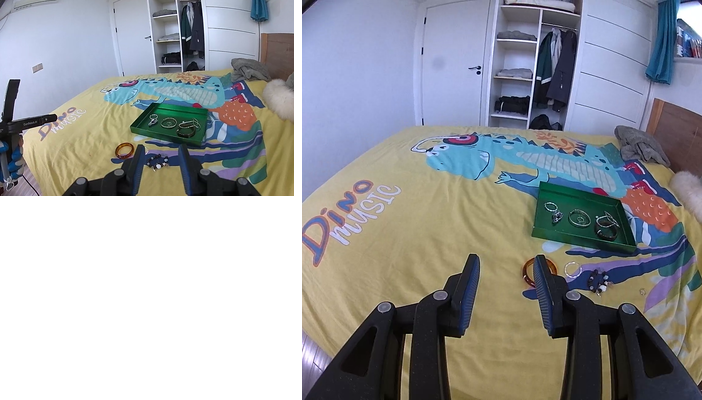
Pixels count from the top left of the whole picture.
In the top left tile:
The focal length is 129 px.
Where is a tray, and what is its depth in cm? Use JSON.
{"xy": [168, 135], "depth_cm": 46.7}
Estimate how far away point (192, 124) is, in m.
0.539
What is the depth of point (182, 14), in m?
1.361
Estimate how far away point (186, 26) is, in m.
1.417
